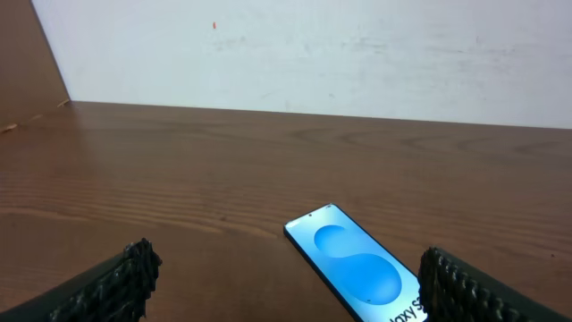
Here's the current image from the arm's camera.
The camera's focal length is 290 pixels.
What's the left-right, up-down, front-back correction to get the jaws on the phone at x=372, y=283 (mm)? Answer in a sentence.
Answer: The move is 78 mm to the right, 146 mm down and 119 mm forward.
